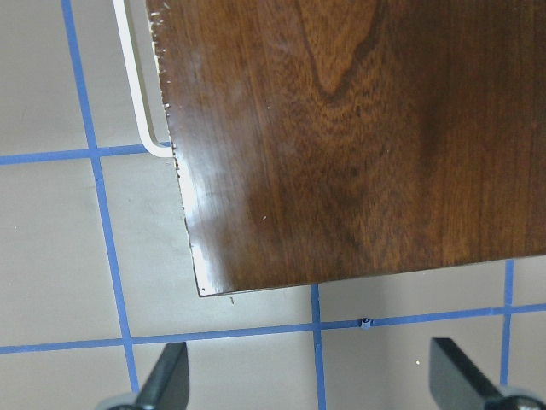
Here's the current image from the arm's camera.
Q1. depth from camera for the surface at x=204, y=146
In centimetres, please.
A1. 24.1 cm

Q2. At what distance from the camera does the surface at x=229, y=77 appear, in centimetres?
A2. 23.3 cm

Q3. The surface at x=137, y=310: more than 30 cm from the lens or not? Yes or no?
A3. yes

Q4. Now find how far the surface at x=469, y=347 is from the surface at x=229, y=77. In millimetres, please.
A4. 469 mm

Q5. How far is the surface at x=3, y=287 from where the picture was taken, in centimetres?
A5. 48.7 cm

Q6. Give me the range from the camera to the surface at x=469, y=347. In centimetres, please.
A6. 50.9 cm

